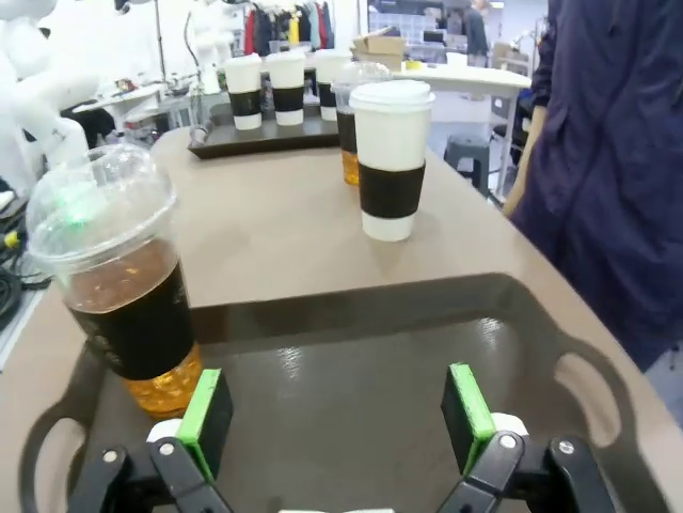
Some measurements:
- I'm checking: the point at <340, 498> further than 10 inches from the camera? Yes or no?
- no
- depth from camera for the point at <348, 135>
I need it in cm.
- I'd say 52.5 centimetres.
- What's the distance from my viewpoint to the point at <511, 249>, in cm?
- About 42.4 centimetres from the camera.
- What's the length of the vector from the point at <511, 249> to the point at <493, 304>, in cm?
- ~12.3 centimetres
